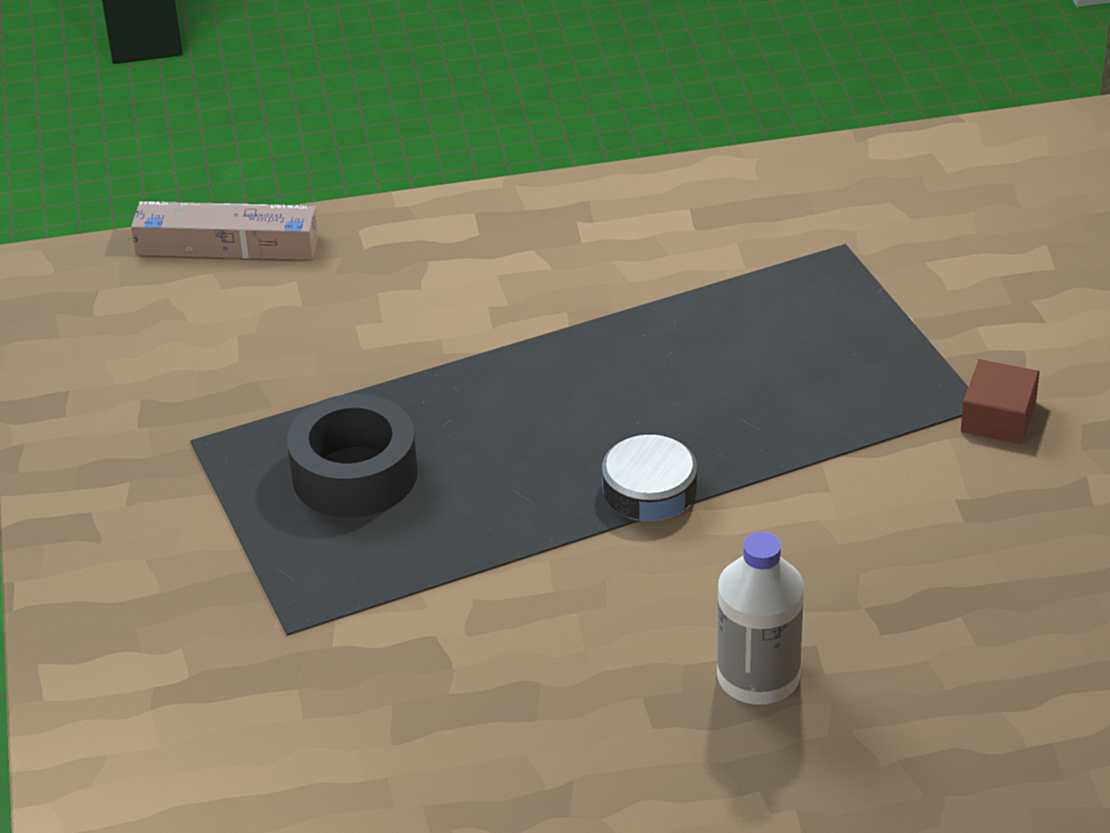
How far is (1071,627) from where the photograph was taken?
226.2 centimetres

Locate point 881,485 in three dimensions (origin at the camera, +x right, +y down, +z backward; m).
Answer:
(0.296, 0.062, -2.402)

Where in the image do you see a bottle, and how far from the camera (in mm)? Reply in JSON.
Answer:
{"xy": [759, 624], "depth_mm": 2145}

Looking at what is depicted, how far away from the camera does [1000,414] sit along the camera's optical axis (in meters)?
2.422

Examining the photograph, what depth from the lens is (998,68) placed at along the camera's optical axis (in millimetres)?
4149

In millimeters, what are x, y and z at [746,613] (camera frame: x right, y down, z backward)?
(154, 158, -2141)

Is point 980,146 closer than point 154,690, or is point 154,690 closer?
point 154,690

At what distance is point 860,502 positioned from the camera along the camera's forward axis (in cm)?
238.7

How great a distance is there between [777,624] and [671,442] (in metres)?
0.299

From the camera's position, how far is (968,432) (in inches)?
96.40

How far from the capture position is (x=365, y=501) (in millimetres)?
2378

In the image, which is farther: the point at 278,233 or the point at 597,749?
the point at 278,233

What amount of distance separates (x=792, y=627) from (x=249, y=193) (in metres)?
1.980

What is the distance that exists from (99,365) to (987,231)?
2.931 feet

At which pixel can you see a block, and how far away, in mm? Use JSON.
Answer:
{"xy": [1000, 401], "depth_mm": 2424}

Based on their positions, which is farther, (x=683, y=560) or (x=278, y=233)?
(x=278, y=233)

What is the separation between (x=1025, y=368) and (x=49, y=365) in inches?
36.61

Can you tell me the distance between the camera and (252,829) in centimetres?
212.4

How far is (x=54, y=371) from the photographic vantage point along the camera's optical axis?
2560 millimetres
